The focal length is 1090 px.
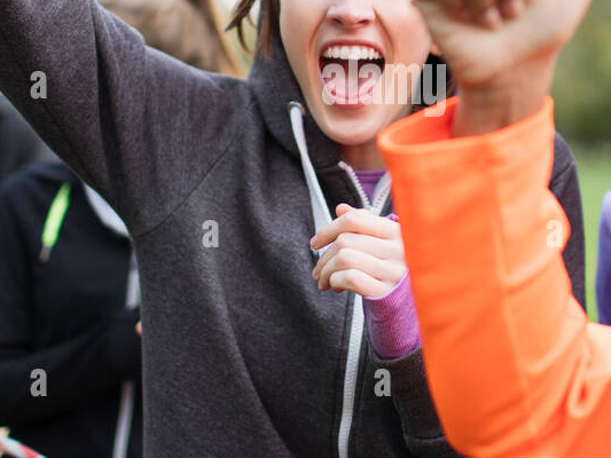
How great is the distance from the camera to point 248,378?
1949mm

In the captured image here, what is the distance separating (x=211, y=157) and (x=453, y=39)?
0.93 m

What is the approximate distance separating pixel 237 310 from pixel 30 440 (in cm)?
135

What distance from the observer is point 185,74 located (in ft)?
6.77

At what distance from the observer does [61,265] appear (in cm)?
309

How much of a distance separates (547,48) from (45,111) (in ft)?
3.19

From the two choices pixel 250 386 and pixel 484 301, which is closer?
pixel 484 301

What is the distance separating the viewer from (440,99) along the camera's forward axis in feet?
7.39

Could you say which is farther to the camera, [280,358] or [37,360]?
[37,360]

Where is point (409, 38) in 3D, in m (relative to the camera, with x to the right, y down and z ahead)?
(0.20, -0.37, 2.10)

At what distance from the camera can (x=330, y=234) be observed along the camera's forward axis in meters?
1.68

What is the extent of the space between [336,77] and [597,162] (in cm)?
3402

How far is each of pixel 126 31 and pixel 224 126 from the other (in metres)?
0.26

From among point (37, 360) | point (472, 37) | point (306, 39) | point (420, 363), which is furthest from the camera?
point (37, 360)

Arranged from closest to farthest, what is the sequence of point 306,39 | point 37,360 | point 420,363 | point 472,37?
point 472,37 < point 420,363 < point 306,39 < point 37,360

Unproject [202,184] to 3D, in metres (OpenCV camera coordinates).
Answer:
(-0.19, -0.08, 2.01)

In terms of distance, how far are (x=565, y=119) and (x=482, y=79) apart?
3706 centimetres

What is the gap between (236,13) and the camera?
2.29m

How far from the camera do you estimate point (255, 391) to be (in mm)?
1957

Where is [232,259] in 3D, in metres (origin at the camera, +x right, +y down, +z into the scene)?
(-0.13, 0.05, 2.00)

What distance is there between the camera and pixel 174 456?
203 cm

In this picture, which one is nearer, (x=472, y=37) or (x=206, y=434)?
(x=472, y=37)

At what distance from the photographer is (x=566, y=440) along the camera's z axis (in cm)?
137
